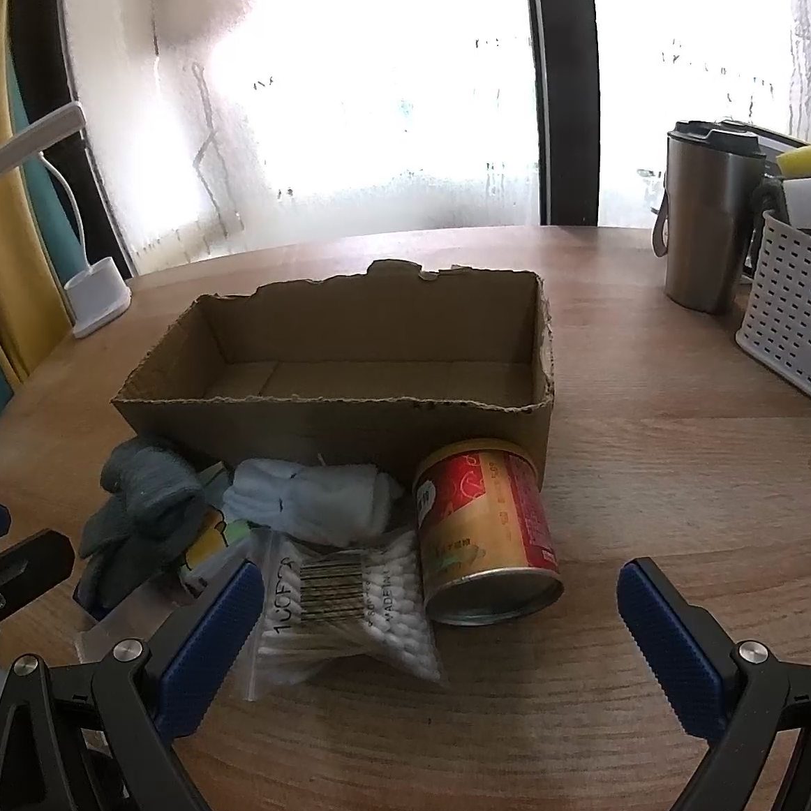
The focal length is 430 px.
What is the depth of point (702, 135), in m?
0.232
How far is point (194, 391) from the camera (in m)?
0.295
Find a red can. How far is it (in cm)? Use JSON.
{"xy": [488, 529], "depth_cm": 15.1}
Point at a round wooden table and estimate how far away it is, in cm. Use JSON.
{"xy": [691, 480], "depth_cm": 21.4}
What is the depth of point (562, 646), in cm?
16.6
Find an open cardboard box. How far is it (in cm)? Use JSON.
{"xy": [335, 368], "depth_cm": 31.0}
